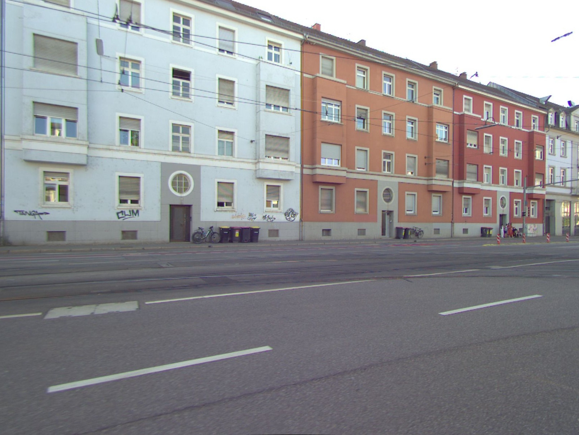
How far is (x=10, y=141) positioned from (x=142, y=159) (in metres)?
6.33

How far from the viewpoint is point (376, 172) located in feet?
102

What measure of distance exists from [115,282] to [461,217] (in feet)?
120

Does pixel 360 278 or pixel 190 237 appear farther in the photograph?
pixel 190 237

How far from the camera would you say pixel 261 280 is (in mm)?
8256

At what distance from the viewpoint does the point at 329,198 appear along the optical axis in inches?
1139

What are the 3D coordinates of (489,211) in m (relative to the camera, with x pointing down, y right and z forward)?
(-0.60, 22.35, 39.57)

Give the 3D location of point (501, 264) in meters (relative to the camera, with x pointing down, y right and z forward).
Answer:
(1.47, 6.90, 11.50)

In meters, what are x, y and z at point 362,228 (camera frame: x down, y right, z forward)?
(0.93, 6.27, 30.52)

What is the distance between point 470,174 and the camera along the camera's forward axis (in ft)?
122

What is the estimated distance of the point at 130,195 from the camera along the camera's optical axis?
21.7 meters

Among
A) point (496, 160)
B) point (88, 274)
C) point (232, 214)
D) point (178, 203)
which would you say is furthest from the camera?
point (496, 160)

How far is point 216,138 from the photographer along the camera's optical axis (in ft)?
80.0

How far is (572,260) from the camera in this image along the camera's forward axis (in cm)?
1250

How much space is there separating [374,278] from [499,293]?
2608 mm

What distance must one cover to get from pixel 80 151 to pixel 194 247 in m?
7.91

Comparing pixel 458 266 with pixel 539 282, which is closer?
pixel 539 282

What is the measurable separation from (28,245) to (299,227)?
16677 millimetres

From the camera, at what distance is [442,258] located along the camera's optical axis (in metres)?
13.4

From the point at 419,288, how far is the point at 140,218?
18.6 meters

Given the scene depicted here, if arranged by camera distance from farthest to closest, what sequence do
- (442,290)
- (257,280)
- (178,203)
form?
1. (178,203)
2. (257,280)
3. (442,290)

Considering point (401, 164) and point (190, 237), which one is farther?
point (401, 164)

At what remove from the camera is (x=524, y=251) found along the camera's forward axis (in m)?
16.8
